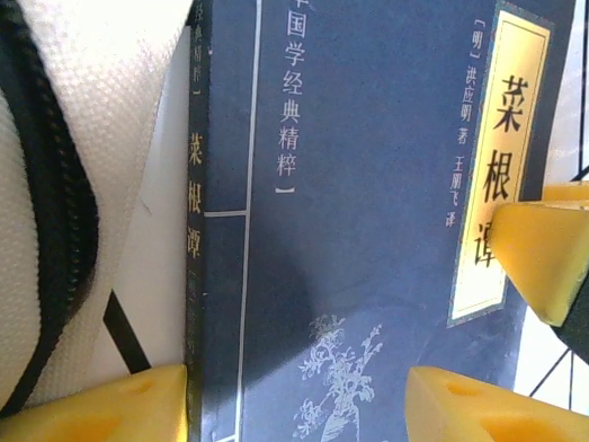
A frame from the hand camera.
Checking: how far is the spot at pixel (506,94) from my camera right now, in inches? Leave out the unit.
5.1
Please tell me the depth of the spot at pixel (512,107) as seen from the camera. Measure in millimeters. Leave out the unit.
133
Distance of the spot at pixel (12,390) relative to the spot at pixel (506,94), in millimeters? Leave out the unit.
136
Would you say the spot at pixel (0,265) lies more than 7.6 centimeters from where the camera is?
No.
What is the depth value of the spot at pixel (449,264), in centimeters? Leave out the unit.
12.9
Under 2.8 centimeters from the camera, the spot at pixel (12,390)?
No.
